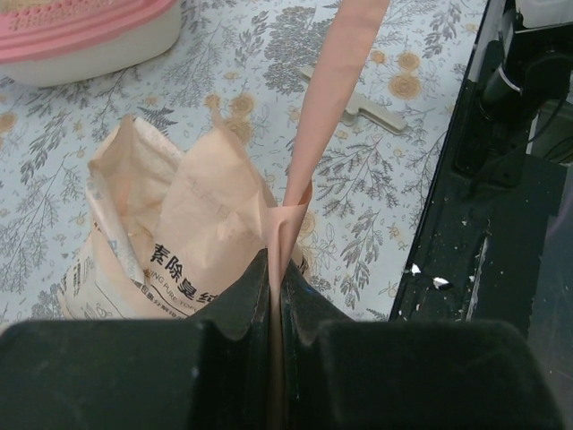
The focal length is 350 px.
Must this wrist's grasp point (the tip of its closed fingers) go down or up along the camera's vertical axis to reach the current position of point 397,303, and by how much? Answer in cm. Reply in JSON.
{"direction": "down", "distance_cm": 6.6}

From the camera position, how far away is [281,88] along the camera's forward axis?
1.454 feet

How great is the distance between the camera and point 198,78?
17.96 inches

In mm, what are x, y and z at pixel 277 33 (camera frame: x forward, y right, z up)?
(477, -2, 252)

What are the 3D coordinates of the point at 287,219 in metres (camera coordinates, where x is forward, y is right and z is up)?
(0.112, 0.003, -0.001)

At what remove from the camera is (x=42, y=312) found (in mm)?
360

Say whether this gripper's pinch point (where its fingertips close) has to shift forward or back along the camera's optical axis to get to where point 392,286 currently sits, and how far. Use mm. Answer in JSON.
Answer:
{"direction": "forward", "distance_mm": 200}

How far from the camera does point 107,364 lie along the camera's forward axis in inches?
1.20

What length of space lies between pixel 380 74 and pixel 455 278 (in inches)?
10.36

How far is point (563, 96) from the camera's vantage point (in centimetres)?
33.5

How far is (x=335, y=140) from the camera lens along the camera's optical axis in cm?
41.3

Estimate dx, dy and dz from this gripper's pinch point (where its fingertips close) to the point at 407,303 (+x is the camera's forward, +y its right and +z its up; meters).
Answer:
(0.197, 0.129, -0.066)

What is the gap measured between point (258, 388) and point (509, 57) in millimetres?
376

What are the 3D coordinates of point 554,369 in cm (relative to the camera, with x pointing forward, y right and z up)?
(31.7, 25.1, -13.8)

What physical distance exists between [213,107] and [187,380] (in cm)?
44.2

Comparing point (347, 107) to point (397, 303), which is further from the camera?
point (347, 107)

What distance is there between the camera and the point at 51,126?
0.442 metres

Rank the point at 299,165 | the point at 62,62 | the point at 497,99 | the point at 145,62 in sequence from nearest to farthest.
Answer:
the point at 299,165 → the point at 497,99 → the point at 62,62 → the point at 145,62

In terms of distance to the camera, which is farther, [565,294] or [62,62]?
[62,62]

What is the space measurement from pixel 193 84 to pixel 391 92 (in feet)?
0.825

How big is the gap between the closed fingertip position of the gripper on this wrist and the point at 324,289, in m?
0.216

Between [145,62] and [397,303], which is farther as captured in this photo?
[145,62]

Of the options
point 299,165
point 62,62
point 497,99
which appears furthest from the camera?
point 62,62

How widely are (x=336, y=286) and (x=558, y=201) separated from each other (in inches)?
10.17

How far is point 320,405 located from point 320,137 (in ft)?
0.296

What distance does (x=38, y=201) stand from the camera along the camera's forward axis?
1.332ft

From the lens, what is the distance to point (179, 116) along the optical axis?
0.437 metres
